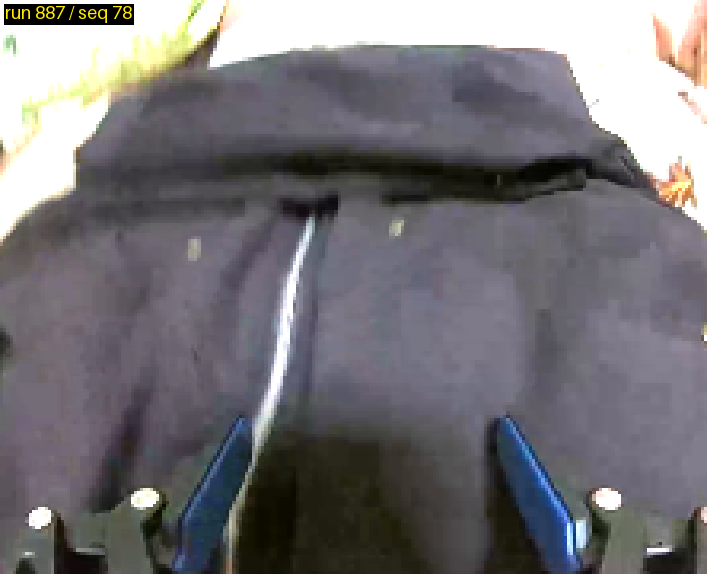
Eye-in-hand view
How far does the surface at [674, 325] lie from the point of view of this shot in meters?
0.113
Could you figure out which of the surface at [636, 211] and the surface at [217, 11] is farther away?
surface at [217, 11]
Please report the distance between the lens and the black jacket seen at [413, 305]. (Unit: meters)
0.150
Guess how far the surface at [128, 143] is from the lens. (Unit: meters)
0.249
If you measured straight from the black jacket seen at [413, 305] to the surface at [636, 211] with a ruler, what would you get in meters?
0.137
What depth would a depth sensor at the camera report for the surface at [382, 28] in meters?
0.408
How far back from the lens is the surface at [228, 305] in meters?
0.182
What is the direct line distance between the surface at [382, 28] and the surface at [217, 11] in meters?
0.340
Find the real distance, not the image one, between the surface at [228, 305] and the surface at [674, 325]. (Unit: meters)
0.191
